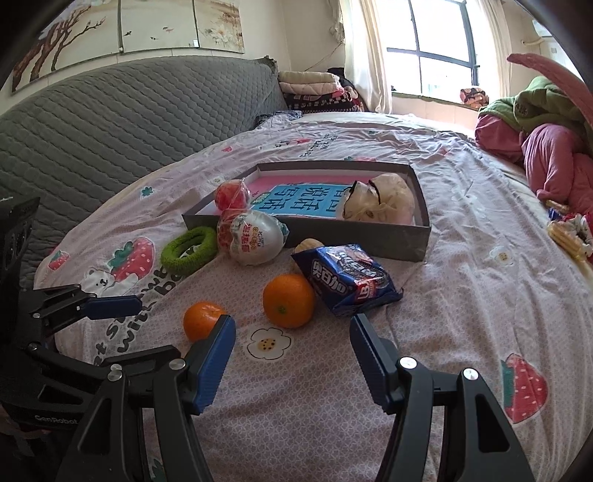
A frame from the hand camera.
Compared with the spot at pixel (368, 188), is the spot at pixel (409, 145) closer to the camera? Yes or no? no
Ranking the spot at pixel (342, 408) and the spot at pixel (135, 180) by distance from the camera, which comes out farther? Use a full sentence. Of the two, the spot at pixel (342, 408) and the spot at pixel (135, 180), the farther is the spot at pixel (135, 180).
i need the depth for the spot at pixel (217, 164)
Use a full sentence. The z-distance from the camera to the spot at pixel (217, 164) is 0.543 metres.
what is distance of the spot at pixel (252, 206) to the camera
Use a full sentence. The spot at pixel (252, 206) lies at roughly 0.337 metres from the camera.
